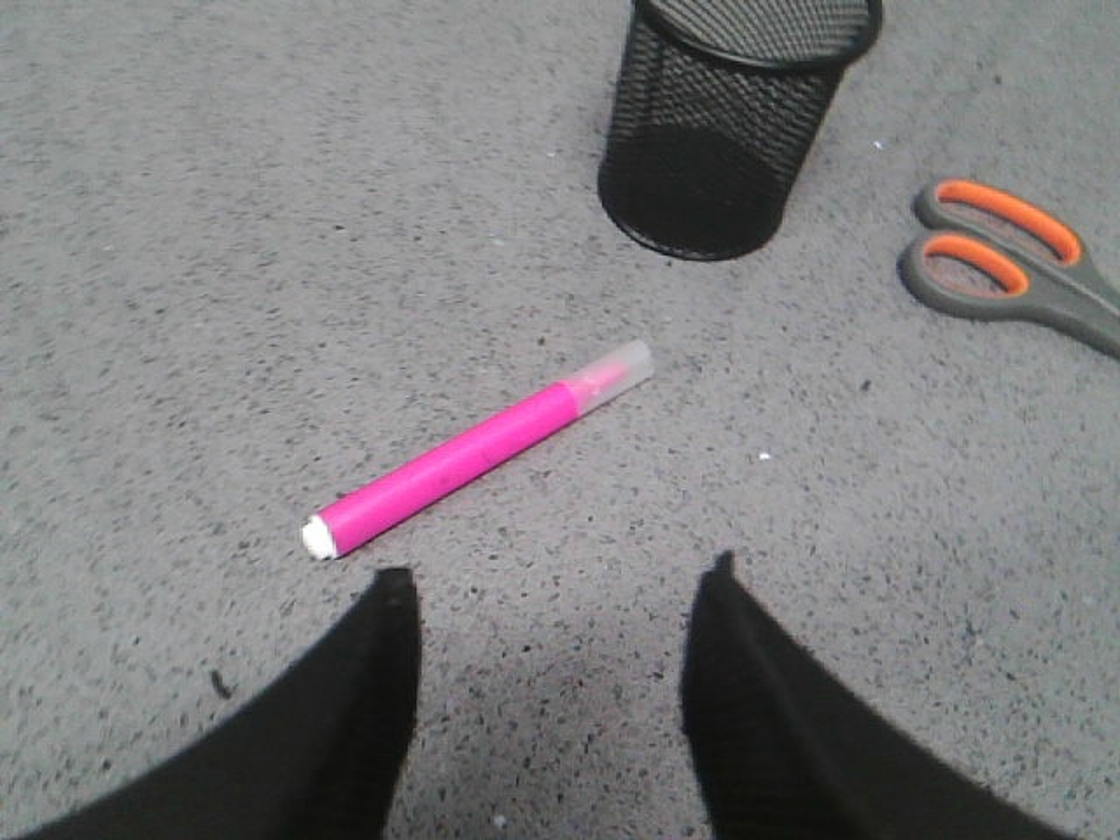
If a spotlight crossed the photo starting at the left edge, would it light the pink pen at (363, 515) before or after lighting the centre?
Answer: Before.
If the image were displayed upside down on a monitor, which of the scissors at (1056, 289) or the pink pen at (363, 515) would a viewer see further down the screen?
Answer: The scissors.
If the pink pen at (363, 515) were moved halfway toward the scissors at (1056, 289), would it then be left of the scissors at (1056, 289) in the camera's view?
Answer: Yes.
Starting a slow downward pan at the top of the picture, which would a viewer see before the other: the scissors at (1056, 289) or the pink pen at (363, 515)?
Answer: The scissors.
